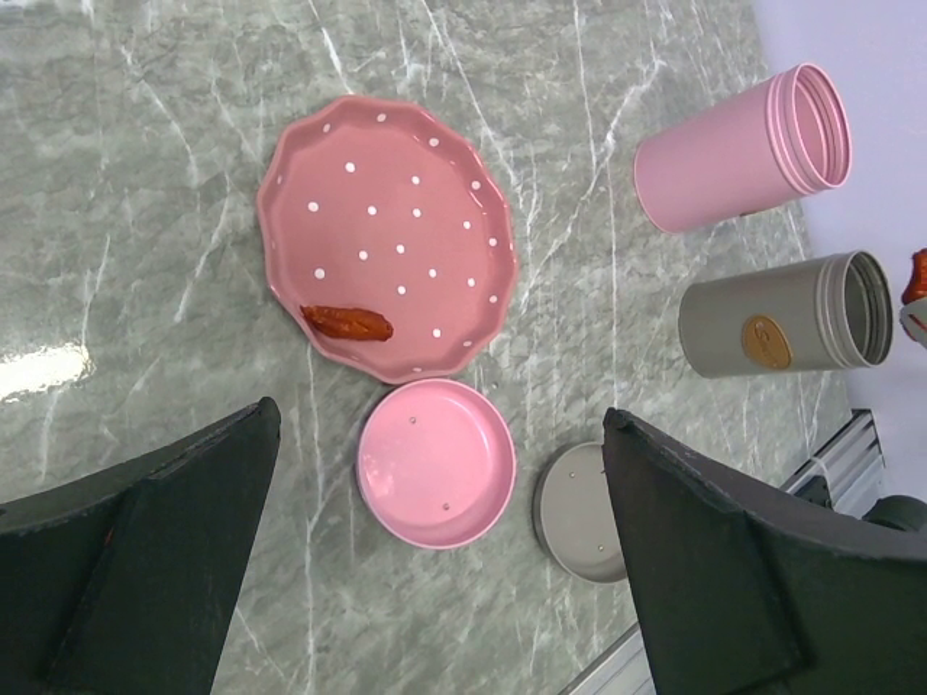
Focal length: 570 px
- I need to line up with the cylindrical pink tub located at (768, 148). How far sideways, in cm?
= right by 25.4
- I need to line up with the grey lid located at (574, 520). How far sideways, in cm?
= right by 9.8
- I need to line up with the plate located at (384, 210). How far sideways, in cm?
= left by 5.1
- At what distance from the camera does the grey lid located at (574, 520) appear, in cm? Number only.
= 47.0
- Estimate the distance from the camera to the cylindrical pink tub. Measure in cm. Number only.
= 46.2
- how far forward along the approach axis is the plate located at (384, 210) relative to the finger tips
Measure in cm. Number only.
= 24.6
